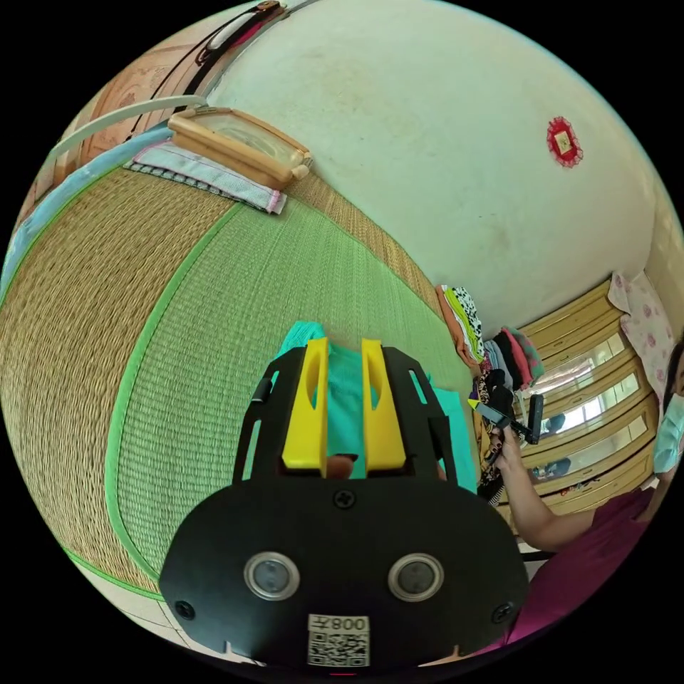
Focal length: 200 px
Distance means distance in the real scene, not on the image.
The distance from point 462,265 to point 198,466 is 1.373 m.
The depth of point 489,195 is 0.625 m.
The camera is separated from point 199,194 by 0.258 m.
The actual distance between point 244,326 and point 345,419 is close to 0.200 m.
